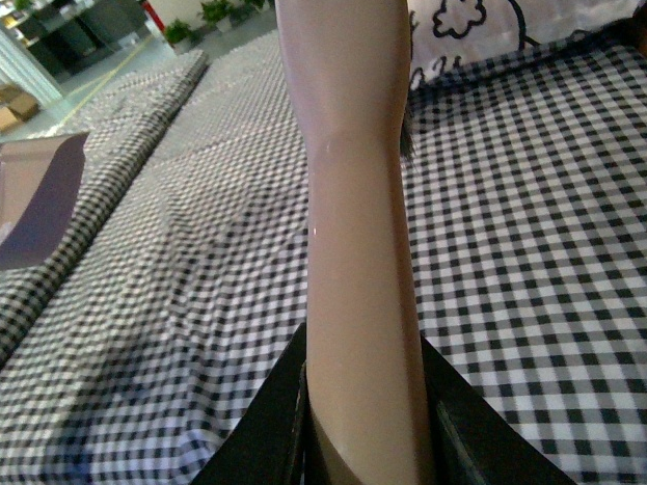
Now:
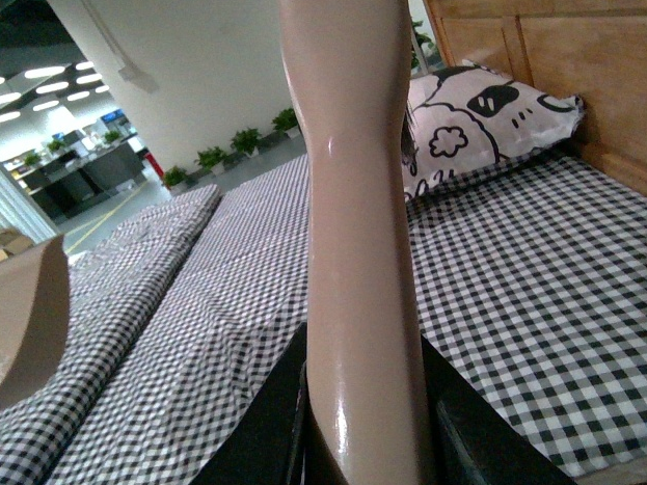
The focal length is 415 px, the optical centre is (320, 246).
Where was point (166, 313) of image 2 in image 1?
[128, 207]
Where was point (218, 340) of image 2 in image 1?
[168, 250]
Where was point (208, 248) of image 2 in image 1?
[182, 131]
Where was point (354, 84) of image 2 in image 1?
moved
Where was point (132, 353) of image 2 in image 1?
[89, 251]
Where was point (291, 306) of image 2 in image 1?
[247, 219]
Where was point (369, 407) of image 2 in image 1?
moved
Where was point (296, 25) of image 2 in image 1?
moved
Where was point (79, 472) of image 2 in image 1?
[22, 379]
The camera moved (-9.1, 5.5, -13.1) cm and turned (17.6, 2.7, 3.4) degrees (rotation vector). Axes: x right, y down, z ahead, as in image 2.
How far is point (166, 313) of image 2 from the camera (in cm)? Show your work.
Match in image 1: (128, 207)
Lens distortion: small
With the camera's turn undone = (128, 207) rotated by (-17.6, -2.7, -3.4) degrees = (101, 349)
Shift in x = 101 - 166 = -65 px
Pixels from centre = 101 - 320 = -219 px
Depth = (focal length × move right - pixels from centre × move ahead) / shift = (415 × (-9.1) - (-219) × (-13.1)) / (-65) = (-3776.5 - 2868.9) / (-65) = -6645.4 / (-65) = 102.2 cm
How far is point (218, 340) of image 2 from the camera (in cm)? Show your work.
Match in image 1: (168, 250)
Lens distortion: small
With the camera's turn undone = (168, 250) rotated by (-17.6, -2.7, -3.4) degrees = (140, 394)
Shift in x = 140 - 218 = -78 px
Pixels from centre = 140 - 320 = -180 px
Depth = (focal length × move right - pixels from centre × move ahead) / shift = (415 × (-9.1) - (-180) × (-13.1)) / (-78) = (-3776.5 - 2358) / (-78) = -6134.5 / (-78) = 78.6 cm
